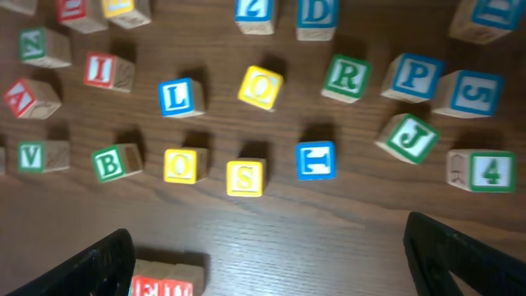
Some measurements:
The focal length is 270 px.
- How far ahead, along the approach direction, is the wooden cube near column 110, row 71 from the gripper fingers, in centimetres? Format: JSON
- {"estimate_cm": 18.0}
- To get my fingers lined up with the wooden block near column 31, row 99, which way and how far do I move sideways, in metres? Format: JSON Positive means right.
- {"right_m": -0.228}
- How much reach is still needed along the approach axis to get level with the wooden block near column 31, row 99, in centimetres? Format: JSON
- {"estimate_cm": 18.4}
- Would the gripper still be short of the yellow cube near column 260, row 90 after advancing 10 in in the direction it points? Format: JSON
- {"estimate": false}
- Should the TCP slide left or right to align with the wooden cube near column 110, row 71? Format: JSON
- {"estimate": "left"}
